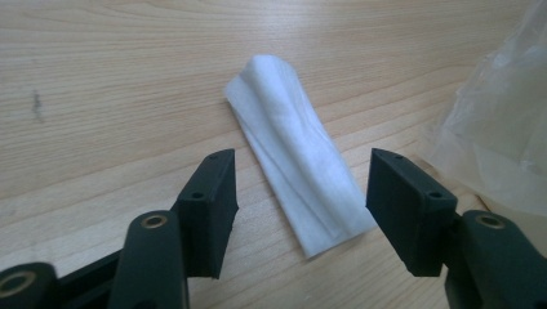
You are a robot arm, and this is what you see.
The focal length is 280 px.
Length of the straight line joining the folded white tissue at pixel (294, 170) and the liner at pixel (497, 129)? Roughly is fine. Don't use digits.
four inches

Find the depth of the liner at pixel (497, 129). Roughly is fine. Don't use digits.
five inches

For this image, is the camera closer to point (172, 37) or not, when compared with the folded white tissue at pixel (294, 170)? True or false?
false

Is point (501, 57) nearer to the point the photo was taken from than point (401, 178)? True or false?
false

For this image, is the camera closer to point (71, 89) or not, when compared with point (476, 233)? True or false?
false

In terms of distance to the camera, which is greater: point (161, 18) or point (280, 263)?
point (161, 18)

